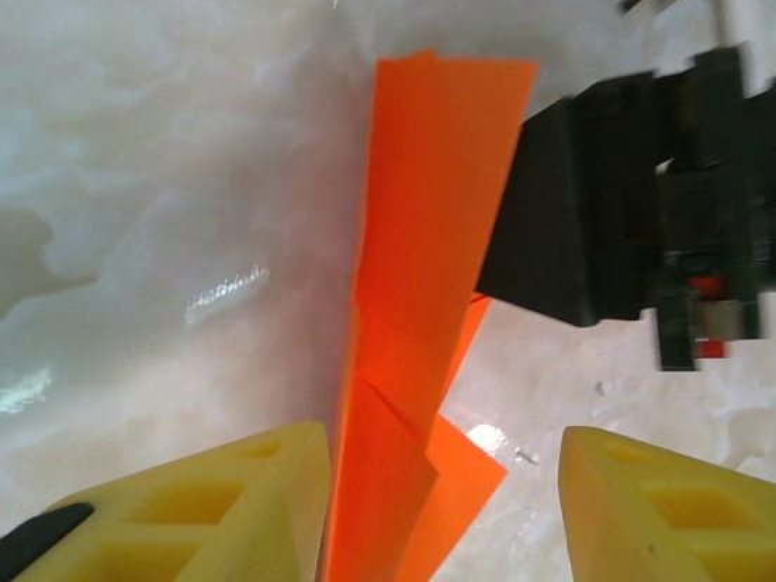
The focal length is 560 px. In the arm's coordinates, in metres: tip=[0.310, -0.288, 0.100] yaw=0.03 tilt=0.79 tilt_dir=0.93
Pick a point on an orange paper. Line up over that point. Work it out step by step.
Orange paper: at (447, 191)
Spot straight below the gripper: (291, 395)
Gap right in the picture ≈ 0.020 m
Gap up in the picture ≈ 0.054 m
Picture right, in the arm's axes = (cos(yaw), sin(yaw)) = (cos(0.03), sin(0.03)) = (1.000, 0.030)
Picture up, in the arm's axes = (-sin(yaw), cos(yaw)) = (-0.030, 1.000)
Move = gap right × picture right + gap up × picture up = 0.020 × (1.000, 0.030) + 0.054 × (-0.030, 1.000) = (0.018, 0.055) m
New position = tip + move = (0.310, -0.288) + (0.018, 0.055) = (0.328, -0.233) m
Distance to move = √(0.018² + 0.055²) = 0.058 m
Lined up before moving (within 0.02 m)? 0.058 ≥ 0.02, so no
